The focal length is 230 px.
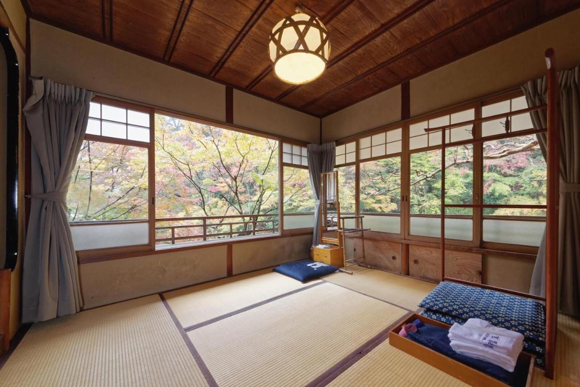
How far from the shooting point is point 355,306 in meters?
2.59

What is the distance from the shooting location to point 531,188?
8.89 feet

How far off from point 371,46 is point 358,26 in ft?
1.41

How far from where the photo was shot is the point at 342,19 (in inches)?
98.9

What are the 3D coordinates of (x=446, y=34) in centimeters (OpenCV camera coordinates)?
(189, -192, 274)

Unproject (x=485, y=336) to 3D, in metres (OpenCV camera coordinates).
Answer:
(1.42, 1.04, 1.64)

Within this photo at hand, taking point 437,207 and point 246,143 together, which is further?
point 246,143

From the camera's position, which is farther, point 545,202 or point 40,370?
point 545,202

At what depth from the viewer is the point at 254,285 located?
129 inches

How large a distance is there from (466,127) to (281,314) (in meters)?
3.52

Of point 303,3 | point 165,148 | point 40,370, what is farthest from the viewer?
point 165,148

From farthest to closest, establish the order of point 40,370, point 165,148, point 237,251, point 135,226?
1. point 165,148
2. point 237,251
3. point 135,226
4. point 40,370

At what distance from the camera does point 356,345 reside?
74.4 inches

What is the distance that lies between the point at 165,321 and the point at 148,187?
5.69 feet

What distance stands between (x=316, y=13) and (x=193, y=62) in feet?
6.24

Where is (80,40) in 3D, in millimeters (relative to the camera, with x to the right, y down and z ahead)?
(-2463, -1795, 2654)

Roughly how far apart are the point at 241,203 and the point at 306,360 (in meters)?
6.52

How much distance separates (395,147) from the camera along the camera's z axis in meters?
3.93

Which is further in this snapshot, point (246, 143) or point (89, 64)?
point (246, 143)

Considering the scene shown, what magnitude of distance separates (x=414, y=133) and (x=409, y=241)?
1767 millimetres

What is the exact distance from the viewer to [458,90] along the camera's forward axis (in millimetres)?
3199

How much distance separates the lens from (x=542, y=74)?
101 inches

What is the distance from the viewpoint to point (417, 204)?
364cm
